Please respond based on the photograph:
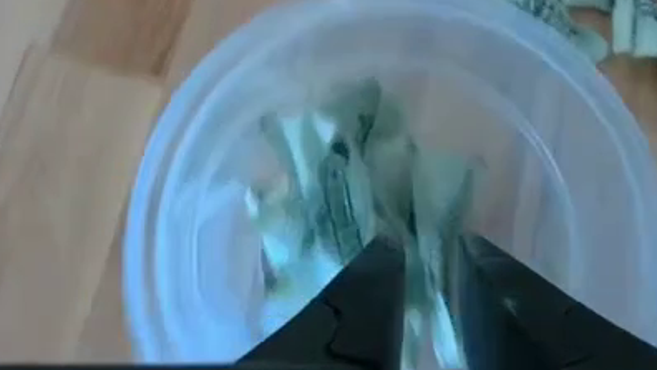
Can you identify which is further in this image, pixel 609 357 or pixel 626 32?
pixel 626 32

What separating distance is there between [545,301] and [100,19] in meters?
0.173

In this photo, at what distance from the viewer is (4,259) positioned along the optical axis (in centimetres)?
17.4

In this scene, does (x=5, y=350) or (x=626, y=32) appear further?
(x=626, y=32)

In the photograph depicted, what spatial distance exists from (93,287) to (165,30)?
0.288 feet

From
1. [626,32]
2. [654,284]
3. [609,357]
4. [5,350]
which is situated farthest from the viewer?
[626,32]

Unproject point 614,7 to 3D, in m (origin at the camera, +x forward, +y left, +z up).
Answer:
(0.206, -0.117, 0.073)

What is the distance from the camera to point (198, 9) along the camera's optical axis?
19.3 centimetres

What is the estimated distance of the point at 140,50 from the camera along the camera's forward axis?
188 mm

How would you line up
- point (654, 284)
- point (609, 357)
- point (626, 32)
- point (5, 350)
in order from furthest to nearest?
point (626, 32) > point (5, 350) > point (654, 284) > point (609, 357)

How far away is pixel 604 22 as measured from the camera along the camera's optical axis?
0.677ft

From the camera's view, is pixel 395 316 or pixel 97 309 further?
pixel 97 309

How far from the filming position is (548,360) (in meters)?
0.060

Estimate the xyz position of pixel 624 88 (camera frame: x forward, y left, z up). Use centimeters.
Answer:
(20.6, -12.1, 3.9)

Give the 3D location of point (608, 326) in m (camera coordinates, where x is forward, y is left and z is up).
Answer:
(0.065, -0.035, -0.018)

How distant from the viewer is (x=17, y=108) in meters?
0.181

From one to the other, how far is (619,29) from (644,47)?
0.039ft

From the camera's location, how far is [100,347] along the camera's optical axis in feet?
0.565

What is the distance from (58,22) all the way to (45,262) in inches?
3.11

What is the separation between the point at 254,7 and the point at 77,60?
0.061 metres

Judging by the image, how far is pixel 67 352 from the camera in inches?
6.75

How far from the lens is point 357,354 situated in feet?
0.202
